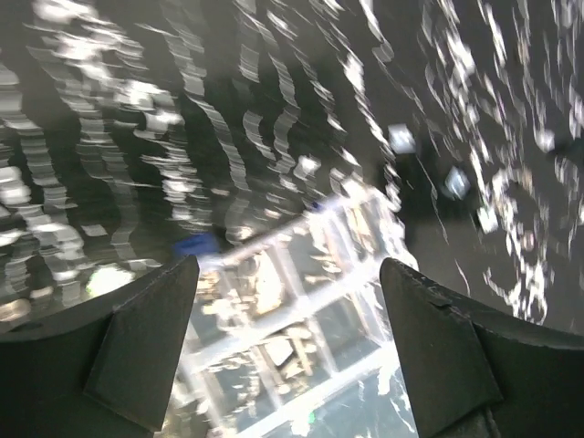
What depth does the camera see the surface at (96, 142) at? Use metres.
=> 0.275 metres
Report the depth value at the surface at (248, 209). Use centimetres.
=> 30.5 centimetres
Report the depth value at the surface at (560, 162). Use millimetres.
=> 398 millimetres
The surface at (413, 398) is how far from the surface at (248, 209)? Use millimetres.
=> 218 millimetres
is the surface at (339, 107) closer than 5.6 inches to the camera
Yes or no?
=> no
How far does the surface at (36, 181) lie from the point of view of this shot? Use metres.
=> 0.264 metres
